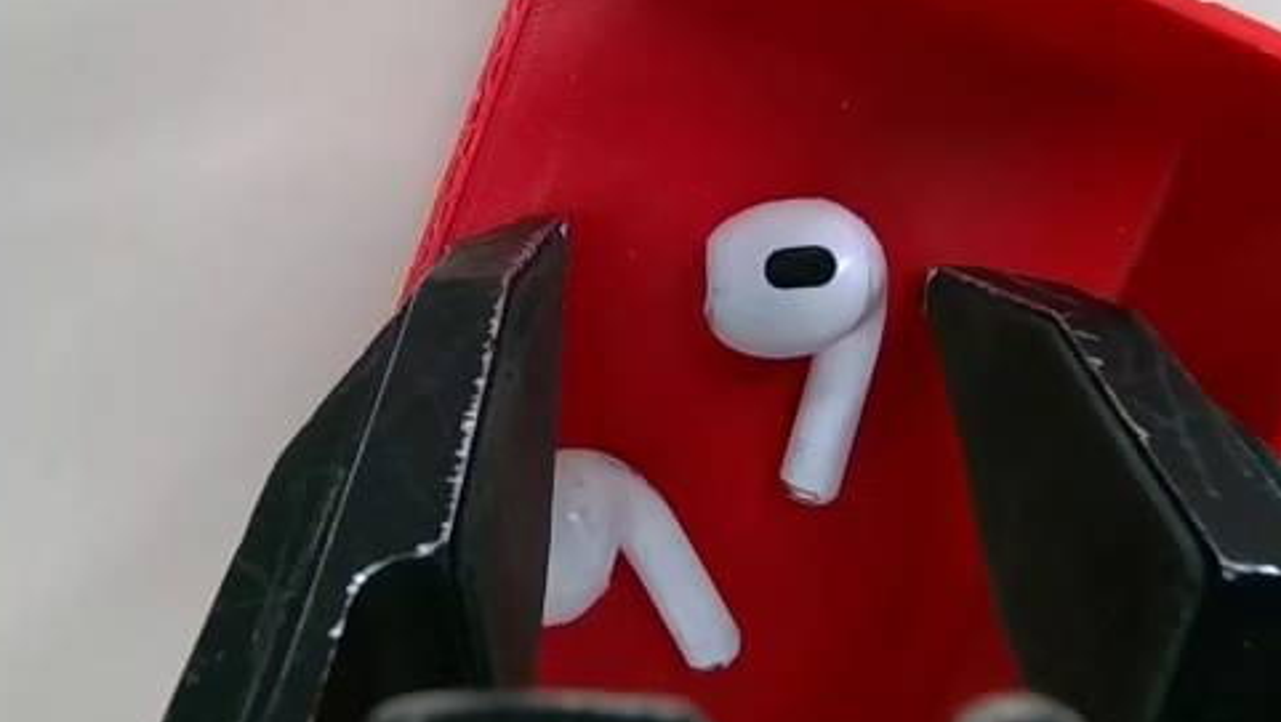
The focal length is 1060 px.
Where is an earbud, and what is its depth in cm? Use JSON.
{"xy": [792, 265], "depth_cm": 10.1}
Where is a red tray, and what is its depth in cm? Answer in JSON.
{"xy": [757, 11], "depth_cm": 10.5}
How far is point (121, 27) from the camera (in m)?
0.107
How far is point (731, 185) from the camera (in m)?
0.107
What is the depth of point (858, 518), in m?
0.112
